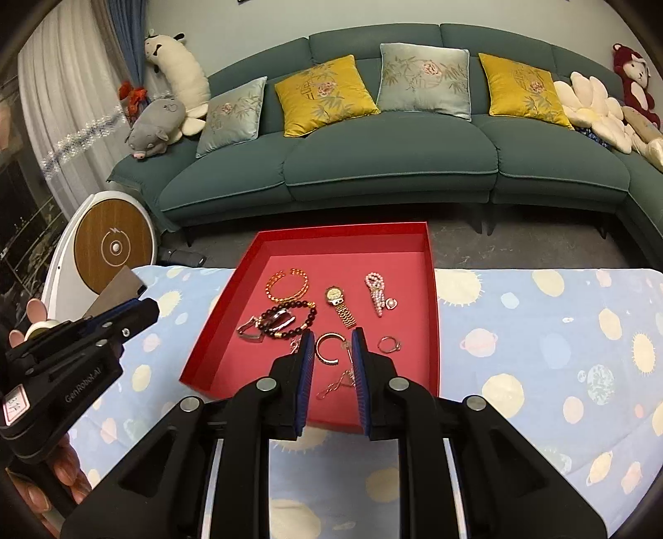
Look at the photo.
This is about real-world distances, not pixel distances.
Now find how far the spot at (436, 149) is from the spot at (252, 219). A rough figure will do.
100 centimeters

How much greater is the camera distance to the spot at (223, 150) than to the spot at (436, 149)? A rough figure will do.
38 centimeters

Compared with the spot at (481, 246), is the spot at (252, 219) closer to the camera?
no

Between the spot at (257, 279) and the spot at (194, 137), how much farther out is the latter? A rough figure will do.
81 centimeters

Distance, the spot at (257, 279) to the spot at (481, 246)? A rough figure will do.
82 centimeters

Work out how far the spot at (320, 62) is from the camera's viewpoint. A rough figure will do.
103 centimeters

